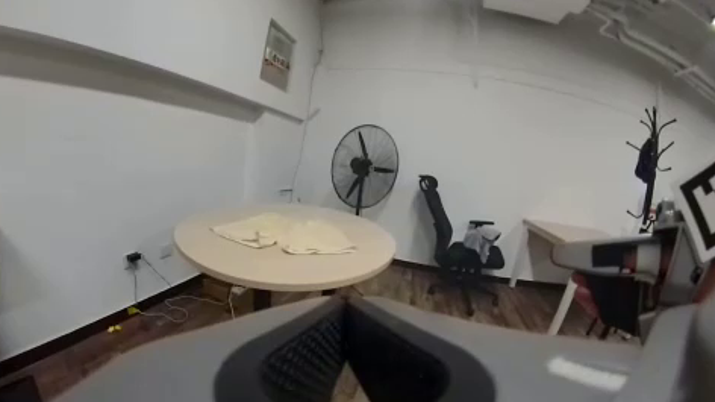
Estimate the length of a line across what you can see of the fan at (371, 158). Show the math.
Physical size ≈ 71.7 cm
Edge pixels: (337, 193), (391, 139)
Size in the image = sqrt((391 - 337)^2 + (193 - 139)^2) = 76 px
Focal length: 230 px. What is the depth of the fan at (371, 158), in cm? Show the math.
Distance from the camera = focal length * physical size / size in the image = 230 * 71.7 / 76 = 217.0 cm
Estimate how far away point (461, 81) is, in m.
2.022
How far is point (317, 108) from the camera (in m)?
2.462
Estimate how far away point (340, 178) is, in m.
1.934
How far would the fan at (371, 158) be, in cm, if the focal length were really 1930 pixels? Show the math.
Distance from the camera = focal length * physical size / size in the image = 1930 * 71.7 / 76 = 1820.8 cm
